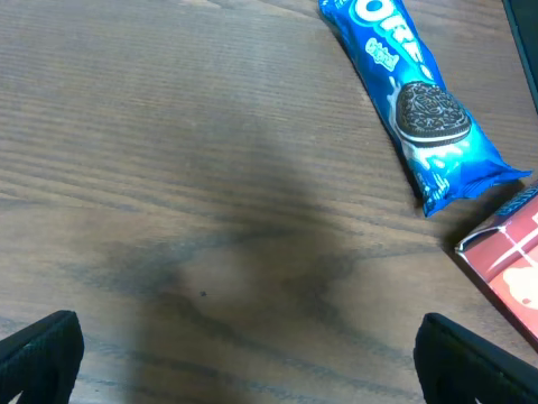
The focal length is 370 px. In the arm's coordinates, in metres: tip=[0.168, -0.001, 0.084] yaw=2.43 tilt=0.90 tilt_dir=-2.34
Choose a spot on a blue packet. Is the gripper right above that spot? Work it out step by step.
Blue packet: pixel (456, 163)
Spot straight below the gripper: (230, 352)
Error right in the image ≈ 0.120 m
Error up in the image ≈ 0.094 m
Image right, in the arm's axes = (cos(yaw), sin(yaw)) = (cos(2.43), sin(2.43)) = (-0.757, 0.653)
Image up, in the arm's axes = (-sin(yaw), cos(yaw)) = (-0.653, -0.757)
Move = error right * image right + error up * image up = 0.120 * (-0.757, 0.653) + 0.094 * (-0.653, -0.757) = (-0.152, 0.007) m
Goal = tip + move = (0.168, -0.001) + (-0.152, 0.007) = (0.016, 0.006) m
Length of the move = sqrt((-0.152)^2 + 0.007^2) = 0.152 m
Lined up (within 0.02 m)? 0.152 >= 0.02, so no
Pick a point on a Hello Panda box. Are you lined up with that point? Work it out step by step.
Hello Panda box: pixel (530, 251)
Spot straight below the gripper: (230, 352)
Error right in the image ≈ 0.144 m
Error up in the image ≈ 0.043 m
Image right, in the arm's axes = (cos(yaw), sin(yaw)) = (cos(2.43), sin(2.43)) = (-0.757, 0.653)
Image up, in the arm's axes = (-sin(yaw), cos(yaw)) = (-0.653, -0.757)
Move = error right * image right + error up * image up = 0.144 * (-0.757, 0.653) + 0.043 * (-0.653, -0.757) = (-0.137, 0.061) m
Goal = tip + move = (0.168, -0.001) + (-0.137, 0.061) = (0.031, 0.060) m
Length of the move = sqrt((-0.137)^2 + 0.061^2) = 0.150 m
Lined up (within 0.02 m)? 0.150 >= 0.02, so no
